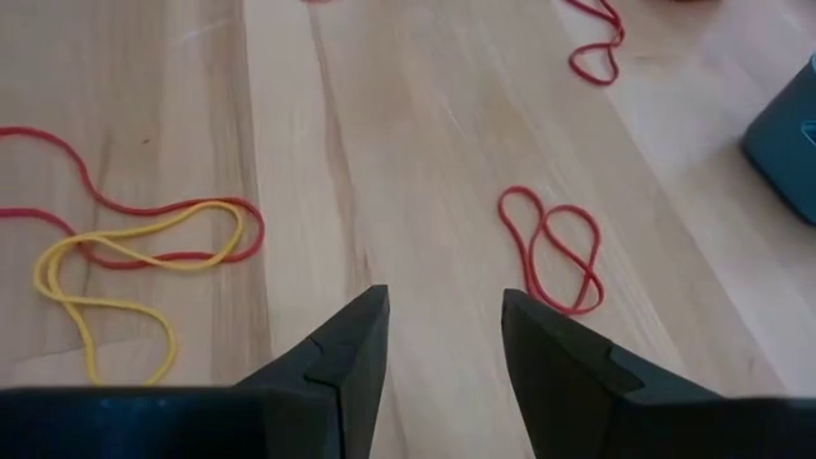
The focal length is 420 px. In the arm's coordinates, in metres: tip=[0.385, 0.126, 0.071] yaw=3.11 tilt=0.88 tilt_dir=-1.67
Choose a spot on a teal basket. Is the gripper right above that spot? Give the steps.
Teal basket: at (780, 135)
Going straight down, the gripper lands at: (420, 366)
Error right in the image ≈ 0.221 m
Error up in the image ≈ 0.139 m
Image right, in the arm's axes = (cos(yaw), sin(yaw)) = (cos(3.11), sin(3.11)) = (-1.000, 0.032)
Image up, in the arm's axes = (-sin(yaw), cos(yaw)) = (-0.032, -1.000)
Move = error right × image right + error up × image up = 0.221 × (-1.000, 0.032) + 0.139 × (-0.032, -1.000) = (-0.225, -0.132) m
Goal = tip + move = (0.385, 0.126) + (-0.225, -0.132) = (0.160, -0.006) m
Length of the move = √((-0.225)² + (-0.132)²) = 0.261 m
Lined up (within 0.02 m)? 0.261 ≥ 0.02, so no
